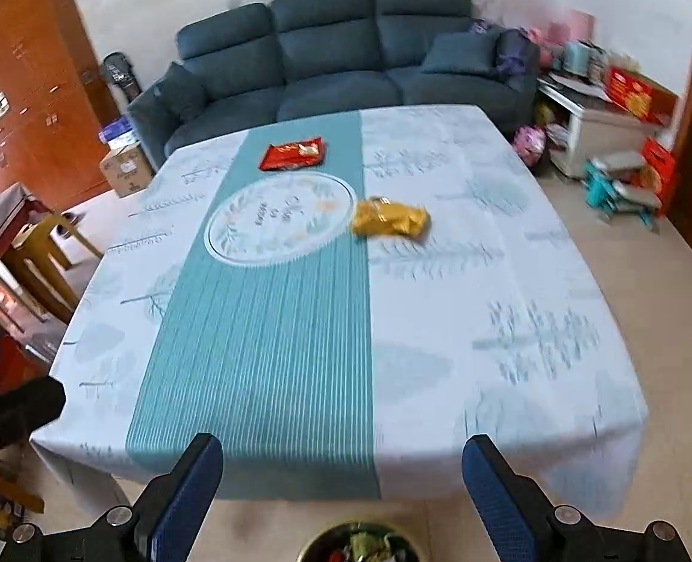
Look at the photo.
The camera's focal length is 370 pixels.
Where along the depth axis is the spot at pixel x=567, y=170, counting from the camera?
approx. 160.0 centimetres
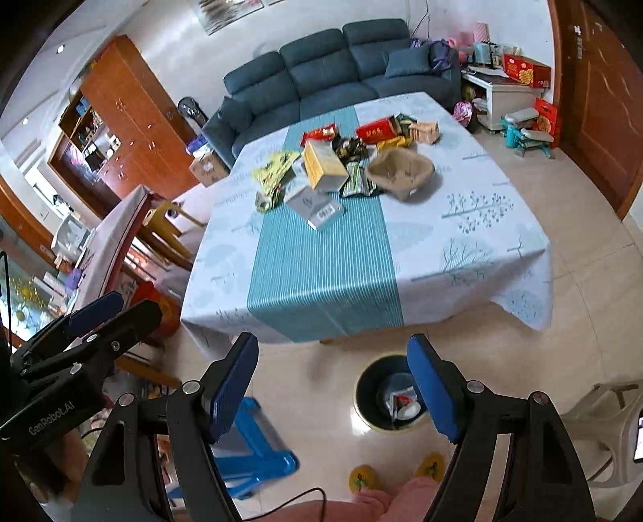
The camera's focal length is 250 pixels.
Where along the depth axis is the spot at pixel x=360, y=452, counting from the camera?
approx. 74.1 centimetres
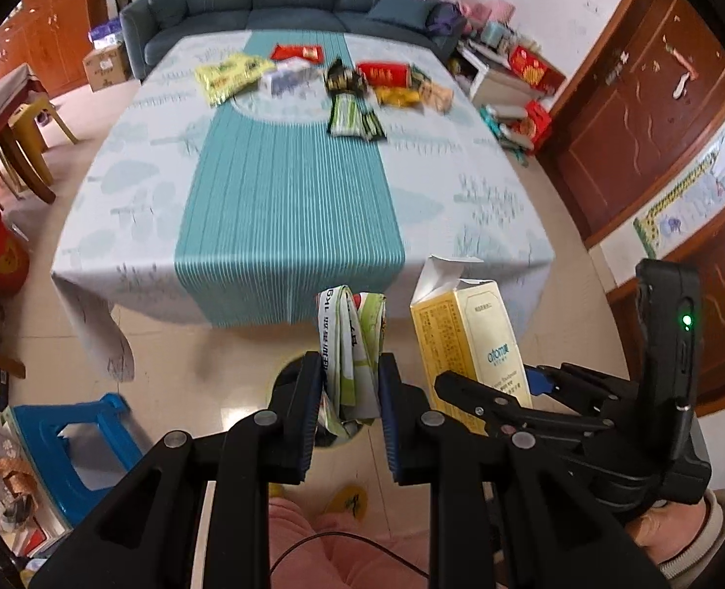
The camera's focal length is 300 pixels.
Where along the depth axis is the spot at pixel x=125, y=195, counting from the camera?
approx. 25.9 centimetres
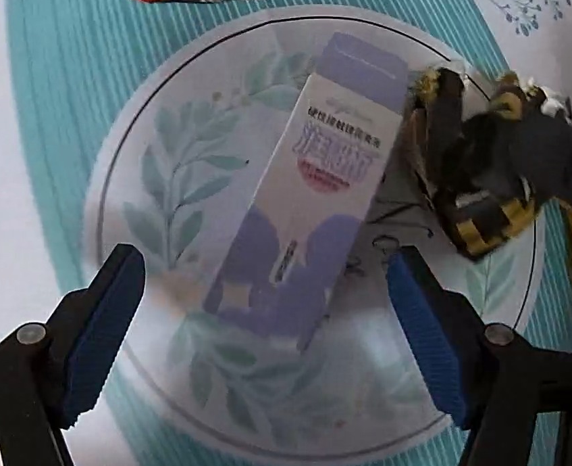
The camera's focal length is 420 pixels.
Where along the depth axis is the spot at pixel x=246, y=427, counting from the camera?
approx. 15.4 centimetres
